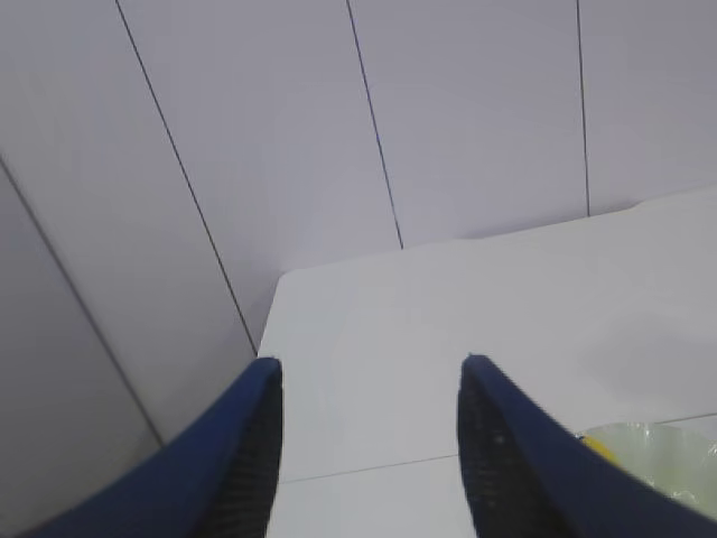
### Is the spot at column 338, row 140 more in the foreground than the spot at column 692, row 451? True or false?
false

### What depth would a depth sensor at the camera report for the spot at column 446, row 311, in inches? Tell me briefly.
Depth: 37.0 inches.

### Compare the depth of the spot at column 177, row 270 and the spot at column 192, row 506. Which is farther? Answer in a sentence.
The spot at column 177, row 270, it's more distant.

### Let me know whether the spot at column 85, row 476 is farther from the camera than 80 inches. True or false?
false

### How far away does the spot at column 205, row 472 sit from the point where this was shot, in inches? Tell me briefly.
Approximately 3.0 inches.

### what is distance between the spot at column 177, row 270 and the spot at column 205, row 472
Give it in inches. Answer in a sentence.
My estimate is 45.9 inches.

